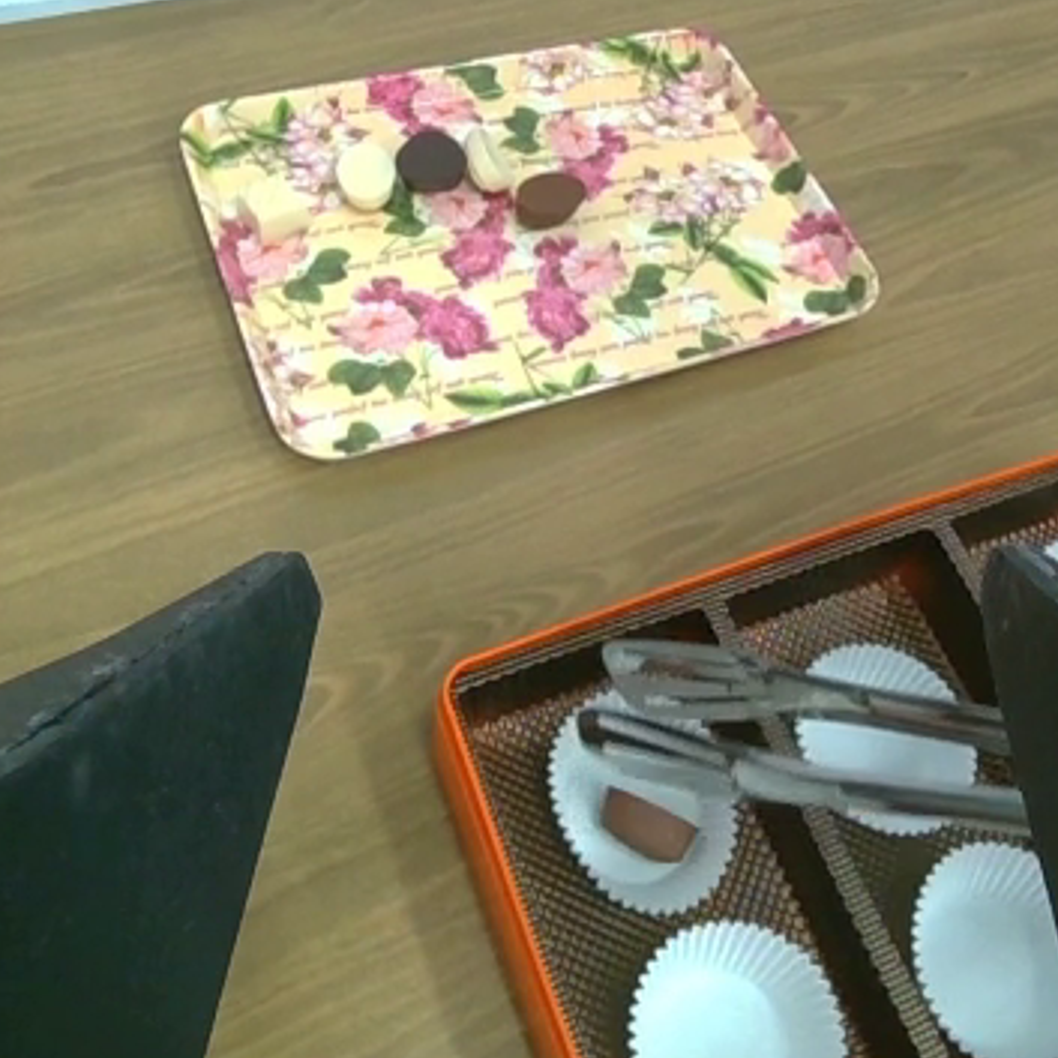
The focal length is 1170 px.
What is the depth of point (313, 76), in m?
0.60
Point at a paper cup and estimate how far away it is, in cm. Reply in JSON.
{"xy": [699, 876], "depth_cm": 39.8}
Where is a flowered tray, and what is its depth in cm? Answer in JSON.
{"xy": [678, 298], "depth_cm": 56.2}
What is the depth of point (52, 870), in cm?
8.7
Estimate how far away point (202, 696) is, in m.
0.12
